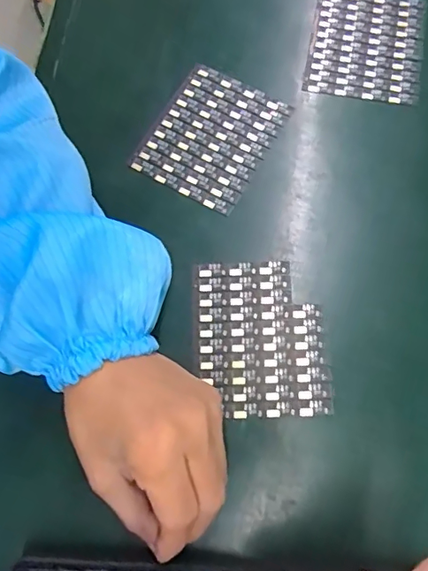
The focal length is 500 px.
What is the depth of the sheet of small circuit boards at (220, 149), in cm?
35.5
